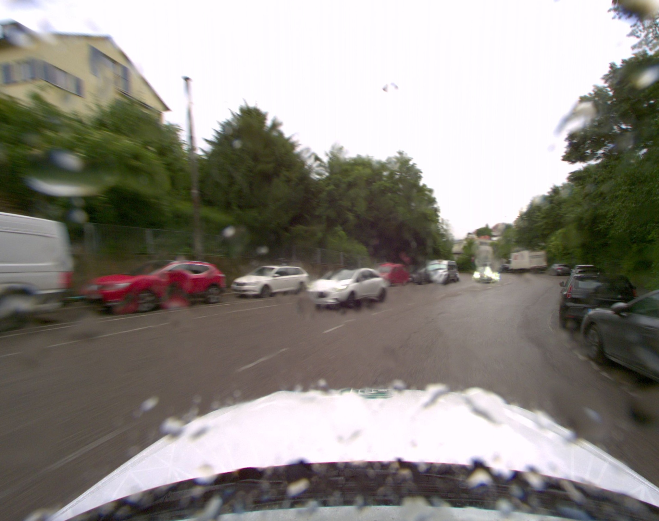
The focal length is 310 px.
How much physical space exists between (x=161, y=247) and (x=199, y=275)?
5762 mm

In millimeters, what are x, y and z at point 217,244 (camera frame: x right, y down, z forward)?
(-6543, -941, 19661)

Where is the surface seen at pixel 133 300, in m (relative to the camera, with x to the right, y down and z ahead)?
(-5.76, 1.18, 10.00)

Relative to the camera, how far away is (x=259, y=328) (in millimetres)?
7626

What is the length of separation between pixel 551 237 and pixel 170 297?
178 feet

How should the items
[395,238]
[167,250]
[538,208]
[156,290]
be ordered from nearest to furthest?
1. [156,290]
2. [167,250]
3. [395,238]
4. [538,208]

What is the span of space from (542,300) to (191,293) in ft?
47.0

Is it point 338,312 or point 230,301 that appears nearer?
point 338,312

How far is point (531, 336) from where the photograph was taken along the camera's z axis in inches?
258

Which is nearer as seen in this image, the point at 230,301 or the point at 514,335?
the point at 514,335

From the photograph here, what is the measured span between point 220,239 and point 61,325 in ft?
39.6

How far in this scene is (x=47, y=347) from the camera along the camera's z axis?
617 centimetres

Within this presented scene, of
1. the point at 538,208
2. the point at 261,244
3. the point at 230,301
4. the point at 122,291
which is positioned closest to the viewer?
the point at 122,291

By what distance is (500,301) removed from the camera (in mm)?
12582

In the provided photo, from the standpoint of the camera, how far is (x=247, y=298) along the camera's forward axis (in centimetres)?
1452

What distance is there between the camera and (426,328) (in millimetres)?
7511

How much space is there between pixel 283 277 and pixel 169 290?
18.6ft

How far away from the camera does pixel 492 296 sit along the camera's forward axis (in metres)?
14.5

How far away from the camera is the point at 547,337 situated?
6.54 metres

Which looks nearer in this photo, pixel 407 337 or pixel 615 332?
pixel 615 332

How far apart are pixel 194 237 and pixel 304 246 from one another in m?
8.81

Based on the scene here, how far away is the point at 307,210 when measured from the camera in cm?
2136

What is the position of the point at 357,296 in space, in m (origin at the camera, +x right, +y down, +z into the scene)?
(1.11, 1.32, 11.66)
